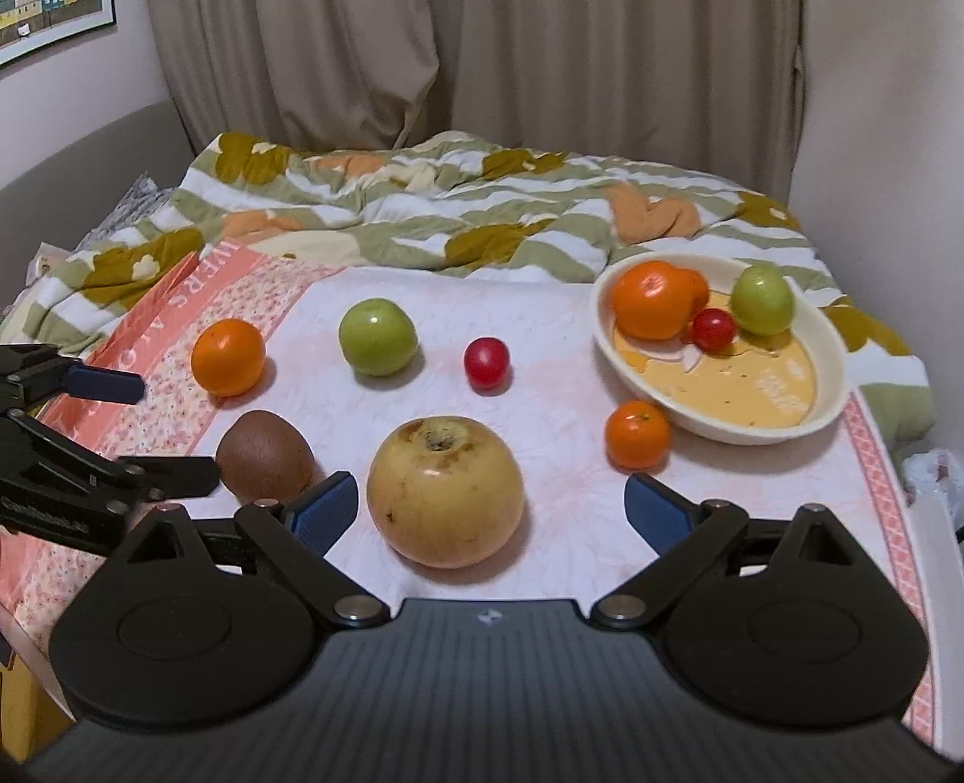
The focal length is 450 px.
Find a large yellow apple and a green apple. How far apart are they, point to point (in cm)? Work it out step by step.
Large yellow apple: pixel (446, 491), depth ≈ 17.4 cm
Green apple: pixel (378, 338), depth ≈ 27.8 cm
Offset in the image plane ≈ 8.6 cm
Depth offset = 27.8 - 17.4 = 10.4 cm
Total distance = √(offset in the image plane² + depth offset²) = √(8.6² + 10.4²) = 13.5 cm
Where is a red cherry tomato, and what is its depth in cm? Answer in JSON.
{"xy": [714, 329], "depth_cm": 28.6}
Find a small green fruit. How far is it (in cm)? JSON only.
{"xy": [763, 300], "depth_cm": 28.3}
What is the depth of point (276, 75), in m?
1.112
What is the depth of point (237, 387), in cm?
28.4
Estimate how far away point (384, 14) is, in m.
0.961
